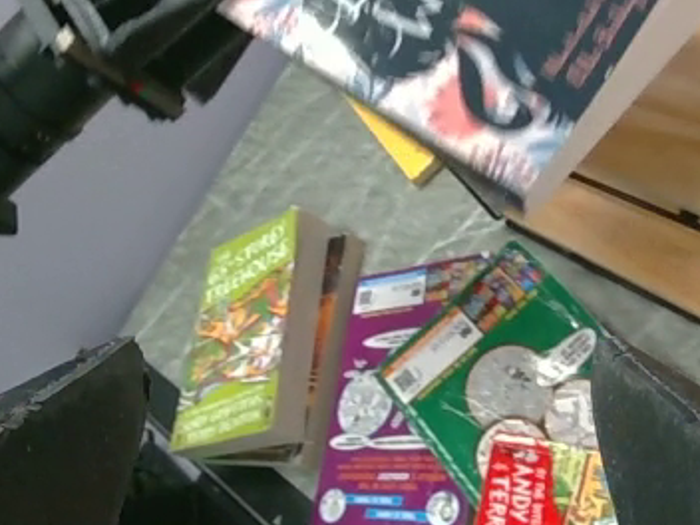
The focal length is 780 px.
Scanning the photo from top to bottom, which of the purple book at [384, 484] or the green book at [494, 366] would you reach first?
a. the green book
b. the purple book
a

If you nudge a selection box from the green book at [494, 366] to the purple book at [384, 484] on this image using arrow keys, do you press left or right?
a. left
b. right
a

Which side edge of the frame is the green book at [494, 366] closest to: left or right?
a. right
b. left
a

